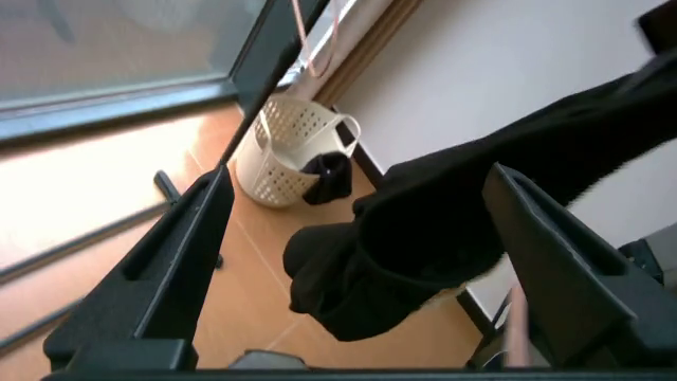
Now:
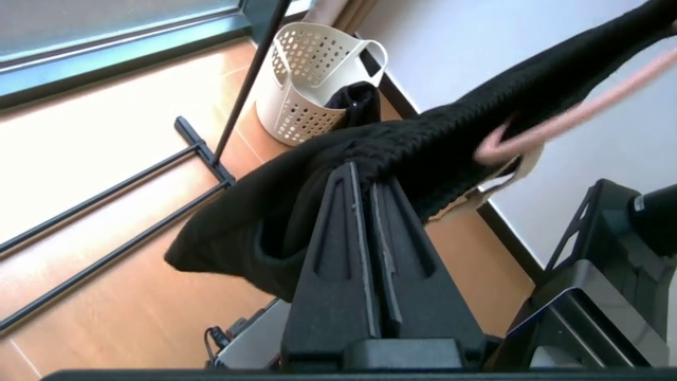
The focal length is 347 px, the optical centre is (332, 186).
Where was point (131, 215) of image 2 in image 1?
[98, 265]
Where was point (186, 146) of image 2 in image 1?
[163, 199]
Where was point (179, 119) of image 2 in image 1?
[159, 173]
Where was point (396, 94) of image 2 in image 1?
[369, 165]
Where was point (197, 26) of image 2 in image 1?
[187, 90]
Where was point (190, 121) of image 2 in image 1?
[170, 176]
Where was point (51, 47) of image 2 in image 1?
[45, 99]
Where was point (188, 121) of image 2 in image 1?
[168, 175]
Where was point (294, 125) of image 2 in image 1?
[270, 187]
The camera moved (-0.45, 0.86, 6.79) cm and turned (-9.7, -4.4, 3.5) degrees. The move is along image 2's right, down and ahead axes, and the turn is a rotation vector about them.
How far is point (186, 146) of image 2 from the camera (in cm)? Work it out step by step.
In image 1: (163, 199)
Lens distortion: small
With the camera's turn undone = (163, 199) rotated by (9.7, 4.4, -3.5) degrees = (193, 150)
Shift in x = 193 - 186 = 7 px, too small to triangulate
Depth by eye ≈ 116.4 cm
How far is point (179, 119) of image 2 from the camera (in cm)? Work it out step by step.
In image 1: (159, 173)
Lens distortion: small
With the camera's turn undone = (159, 173) rotated by (9.7, 4.4, -3.5) degrees = (186, 124)
Shift in x = 186 - 179 = 7 px, too small to triangulate
Depth by eye ≈ 116.4 cm
